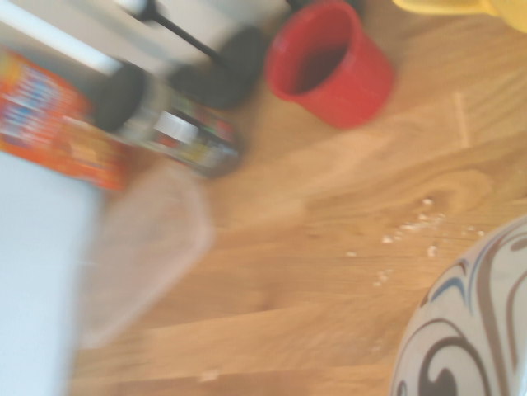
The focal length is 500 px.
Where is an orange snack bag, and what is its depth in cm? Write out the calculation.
Location: (44, 131)
Endpoints: (44, 165), (72, 87)
Apparent span = √((72 - 44)² + (165 - 87)²) = 83 px
Physical span ≈ 10.2 cm
Depth = focal length × physical span / apparent span = 500 × 10.2 / 83 = 61.4 cm
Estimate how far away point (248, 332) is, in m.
0.434
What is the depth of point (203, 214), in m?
0.517
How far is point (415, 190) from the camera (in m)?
0.381
